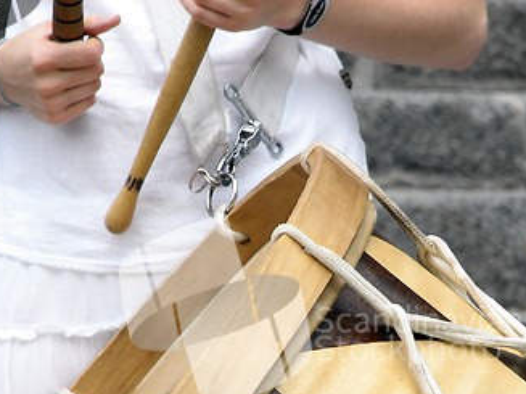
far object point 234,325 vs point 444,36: Point 444,36.
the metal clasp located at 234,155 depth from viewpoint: 1.81 m.
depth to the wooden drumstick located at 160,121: 1.75 m.
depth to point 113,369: 1.89 m.
